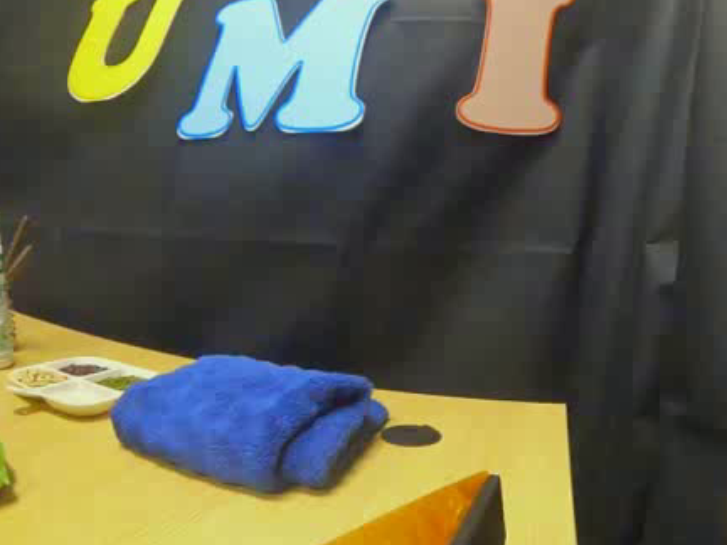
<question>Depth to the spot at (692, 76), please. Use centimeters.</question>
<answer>53.2 cm</answer>
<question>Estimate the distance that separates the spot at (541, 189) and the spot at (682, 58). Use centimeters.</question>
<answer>25.5 cm</answer>
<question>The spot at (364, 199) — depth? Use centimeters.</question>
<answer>67.9 cm</answer>
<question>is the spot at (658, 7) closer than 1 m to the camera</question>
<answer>Yes</answer>
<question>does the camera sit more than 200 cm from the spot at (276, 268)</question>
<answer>No</answer>
